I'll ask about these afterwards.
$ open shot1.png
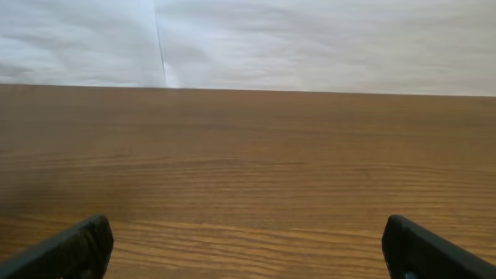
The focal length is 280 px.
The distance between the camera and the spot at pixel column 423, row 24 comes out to 52.5 centimeters.
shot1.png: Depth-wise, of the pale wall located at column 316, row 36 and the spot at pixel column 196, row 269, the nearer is the spot at pixel column 196, row 269.
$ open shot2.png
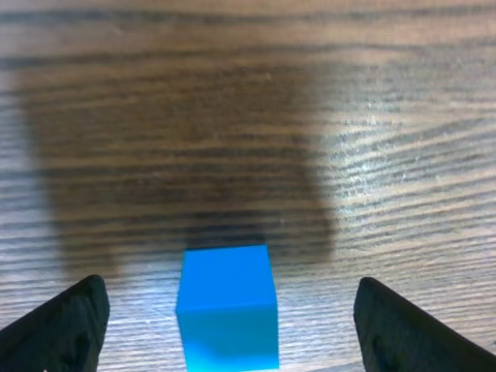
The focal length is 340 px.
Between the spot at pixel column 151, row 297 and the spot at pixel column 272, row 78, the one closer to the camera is the spot at pixel column 272, row 78.
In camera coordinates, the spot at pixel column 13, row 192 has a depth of 9.4 centimeters.
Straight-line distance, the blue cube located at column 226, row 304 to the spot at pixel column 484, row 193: 8.5 centimeters.
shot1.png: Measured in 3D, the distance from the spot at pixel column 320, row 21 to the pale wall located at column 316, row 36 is 2.7 centimeters.
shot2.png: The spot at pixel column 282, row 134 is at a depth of 9.3 centimeters.
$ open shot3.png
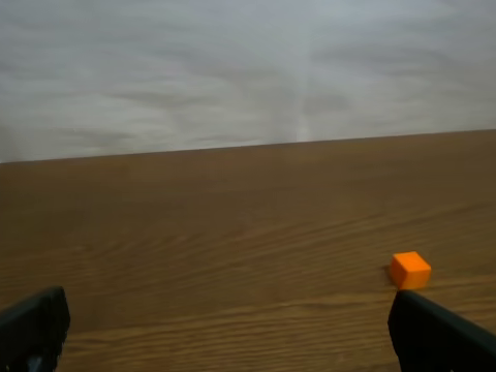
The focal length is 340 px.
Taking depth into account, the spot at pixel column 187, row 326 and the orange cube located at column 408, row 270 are 21.7 centimeters apart.
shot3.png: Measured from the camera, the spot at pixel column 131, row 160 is 58.7 centimeters away.
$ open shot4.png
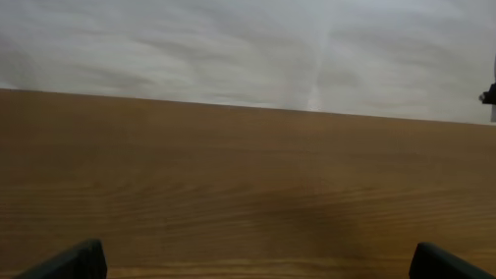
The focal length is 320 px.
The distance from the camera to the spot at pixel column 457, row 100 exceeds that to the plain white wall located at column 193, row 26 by 15.6 centimeters.
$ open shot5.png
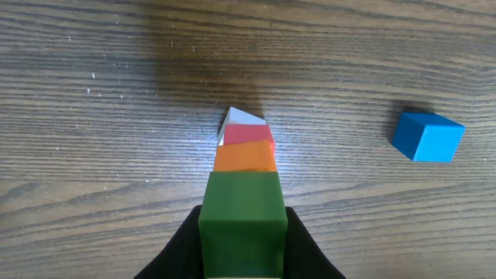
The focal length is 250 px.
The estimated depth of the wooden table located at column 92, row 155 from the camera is 18.2 centimeters.
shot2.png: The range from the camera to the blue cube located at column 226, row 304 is 8.4 centimeters.
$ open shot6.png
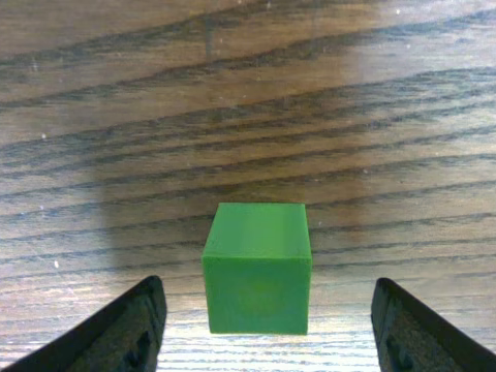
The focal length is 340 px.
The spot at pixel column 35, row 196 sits 10.6 centimeters from the camera.
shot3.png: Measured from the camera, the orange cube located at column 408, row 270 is 33.3 centimeters away.
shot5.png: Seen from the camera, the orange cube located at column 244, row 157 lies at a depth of 11.0 centimeters.
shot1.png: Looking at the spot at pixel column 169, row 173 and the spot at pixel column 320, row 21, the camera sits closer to the spot at pixel column 169, row 173.
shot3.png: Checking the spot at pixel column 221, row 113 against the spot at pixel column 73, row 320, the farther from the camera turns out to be the spot at pixel column 221, row 113.
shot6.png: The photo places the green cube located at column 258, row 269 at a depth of 8.0 centimeters.
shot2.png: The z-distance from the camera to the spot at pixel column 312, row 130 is 9.4 centimeters.
